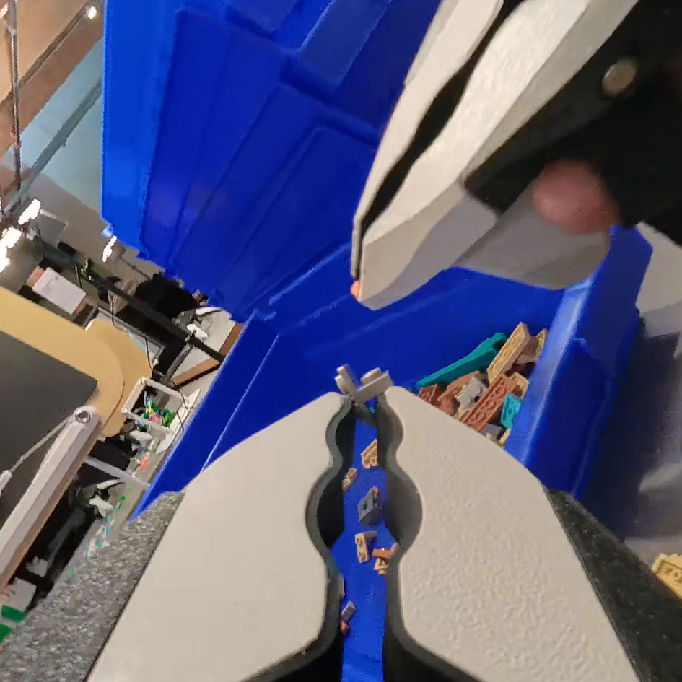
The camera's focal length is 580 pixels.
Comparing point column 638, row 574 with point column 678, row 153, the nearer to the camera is point column 638, row 574.
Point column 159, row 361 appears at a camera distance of 210 cm.
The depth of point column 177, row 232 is 47 cm.
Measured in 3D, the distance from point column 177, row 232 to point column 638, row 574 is 44 cm.
